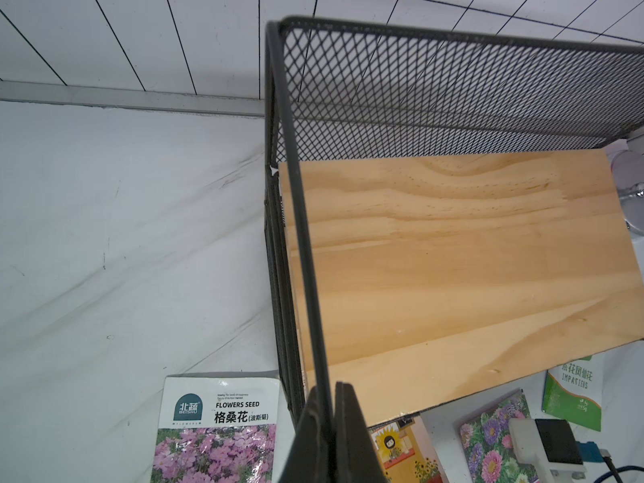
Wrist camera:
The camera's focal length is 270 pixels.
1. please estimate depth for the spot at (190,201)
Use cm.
approximately 30.2 cm
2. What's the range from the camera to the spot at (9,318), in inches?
approximately 9.6 in
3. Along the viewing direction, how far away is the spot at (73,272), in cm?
approximately 26.2 cm
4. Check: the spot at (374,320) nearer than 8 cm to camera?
no
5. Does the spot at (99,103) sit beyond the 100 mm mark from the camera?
yes
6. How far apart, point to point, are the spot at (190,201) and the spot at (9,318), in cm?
approximately 18.6 cm
